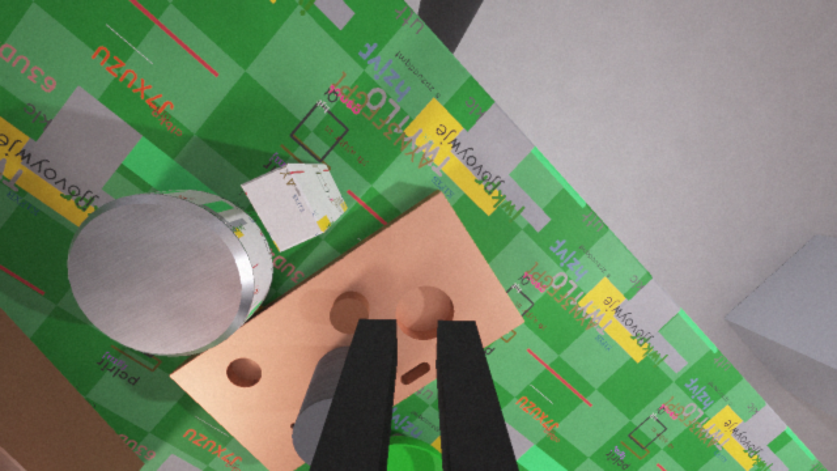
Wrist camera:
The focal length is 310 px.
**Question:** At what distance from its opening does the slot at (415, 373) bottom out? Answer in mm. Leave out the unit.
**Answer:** 11

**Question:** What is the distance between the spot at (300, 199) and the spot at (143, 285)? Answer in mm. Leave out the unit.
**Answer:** 103

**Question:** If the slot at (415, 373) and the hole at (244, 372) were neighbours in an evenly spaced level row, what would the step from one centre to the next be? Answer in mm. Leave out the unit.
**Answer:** 103

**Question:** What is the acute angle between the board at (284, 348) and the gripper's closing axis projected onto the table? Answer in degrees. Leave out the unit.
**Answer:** 35

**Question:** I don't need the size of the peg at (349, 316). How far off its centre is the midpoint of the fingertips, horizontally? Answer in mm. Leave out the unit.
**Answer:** 38

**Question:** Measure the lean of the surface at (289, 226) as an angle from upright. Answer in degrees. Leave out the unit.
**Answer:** 90

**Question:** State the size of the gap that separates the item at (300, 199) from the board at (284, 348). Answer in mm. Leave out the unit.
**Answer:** 21

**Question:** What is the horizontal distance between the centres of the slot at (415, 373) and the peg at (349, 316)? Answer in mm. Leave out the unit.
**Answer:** 60

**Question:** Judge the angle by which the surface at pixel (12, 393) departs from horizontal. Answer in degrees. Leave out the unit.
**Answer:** 90

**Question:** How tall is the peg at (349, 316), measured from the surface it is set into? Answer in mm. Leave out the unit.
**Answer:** 10

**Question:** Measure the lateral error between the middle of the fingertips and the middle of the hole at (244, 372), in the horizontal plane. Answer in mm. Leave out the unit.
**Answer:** 114

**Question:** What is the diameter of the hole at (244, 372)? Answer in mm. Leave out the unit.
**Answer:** 20

